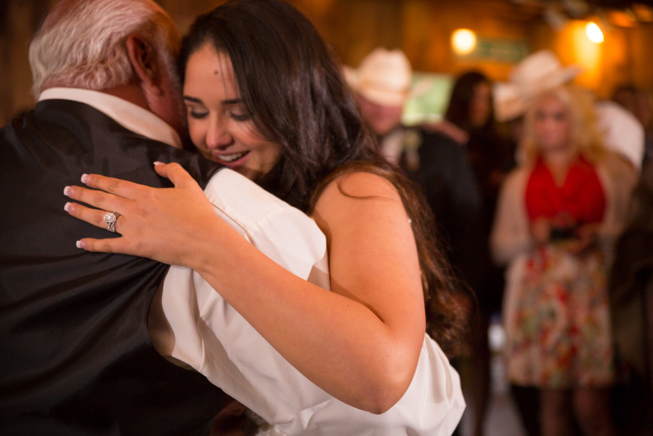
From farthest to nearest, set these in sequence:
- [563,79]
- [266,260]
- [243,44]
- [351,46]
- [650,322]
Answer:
[351,46] → [563,79] → [650,322] → [243,44] → [266,260]

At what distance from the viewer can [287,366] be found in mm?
854

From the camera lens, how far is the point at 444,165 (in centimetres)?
265

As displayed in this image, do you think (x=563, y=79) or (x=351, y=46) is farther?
(x=351, y=46)

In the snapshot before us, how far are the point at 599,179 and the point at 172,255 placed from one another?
2.39 m

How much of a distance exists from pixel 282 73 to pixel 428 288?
0.61 meters

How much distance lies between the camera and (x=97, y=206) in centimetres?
84

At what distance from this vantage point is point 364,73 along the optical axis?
10.7 ft

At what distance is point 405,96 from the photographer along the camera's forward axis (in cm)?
316

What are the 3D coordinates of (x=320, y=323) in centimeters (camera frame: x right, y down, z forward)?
(-1, 15, 77)

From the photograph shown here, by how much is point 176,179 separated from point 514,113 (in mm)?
3031

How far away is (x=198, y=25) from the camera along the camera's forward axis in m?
1.18

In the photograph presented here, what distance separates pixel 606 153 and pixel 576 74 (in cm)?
58

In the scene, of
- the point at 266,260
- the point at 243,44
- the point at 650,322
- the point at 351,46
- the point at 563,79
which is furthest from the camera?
the point at 351,46

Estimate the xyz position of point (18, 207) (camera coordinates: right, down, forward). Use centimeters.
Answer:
(-52, -2, 90)

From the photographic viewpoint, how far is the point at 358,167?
3.60 ft

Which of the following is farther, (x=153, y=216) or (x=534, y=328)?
(x=534, y=328)

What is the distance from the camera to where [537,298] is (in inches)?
102

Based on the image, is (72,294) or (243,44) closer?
(72,294)

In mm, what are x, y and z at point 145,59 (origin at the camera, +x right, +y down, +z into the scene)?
(-391, -341, 1149)

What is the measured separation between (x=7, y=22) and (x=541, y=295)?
13.8 ft

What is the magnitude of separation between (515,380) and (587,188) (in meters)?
1.01

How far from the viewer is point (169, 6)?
4379 mm
